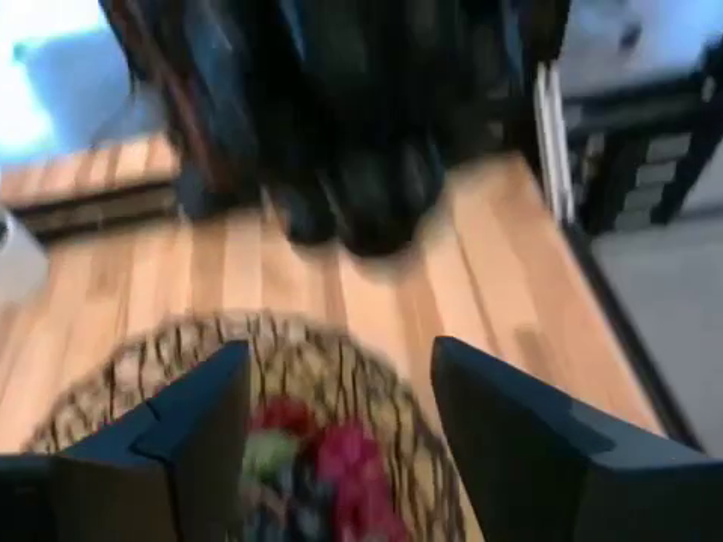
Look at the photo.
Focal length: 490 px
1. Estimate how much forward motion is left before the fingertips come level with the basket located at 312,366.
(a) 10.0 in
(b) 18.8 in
(a)
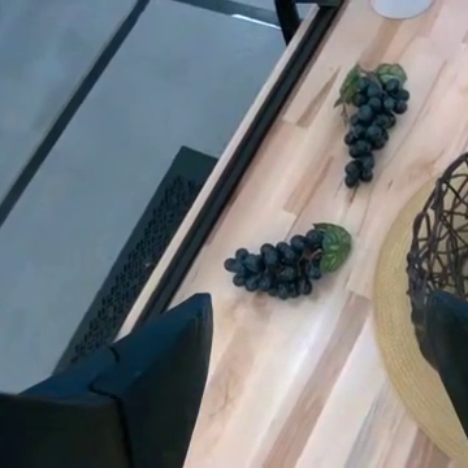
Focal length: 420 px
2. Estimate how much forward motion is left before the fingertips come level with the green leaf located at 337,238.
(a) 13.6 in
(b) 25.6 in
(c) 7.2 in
(a)
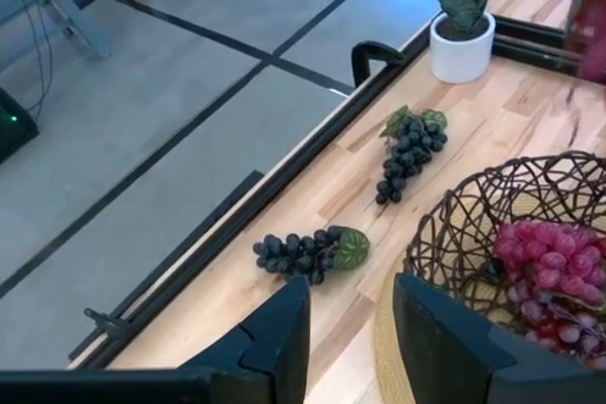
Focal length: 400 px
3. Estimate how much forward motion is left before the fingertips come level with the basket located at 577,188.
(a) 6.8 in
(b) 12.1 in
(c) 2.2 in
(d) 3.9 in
(b)
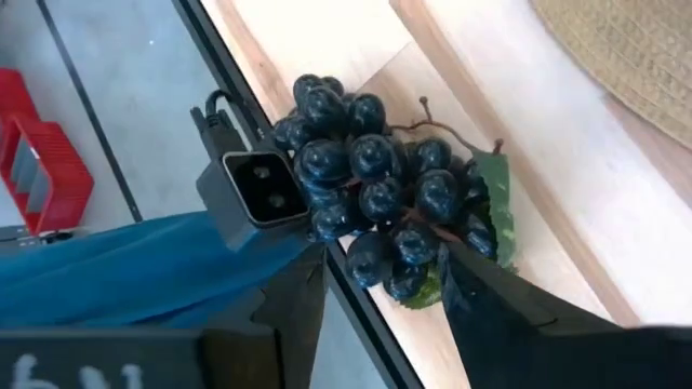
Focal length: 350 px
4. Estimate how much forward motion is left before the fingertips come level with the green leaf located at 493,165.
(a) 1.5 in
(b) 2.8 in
(a)
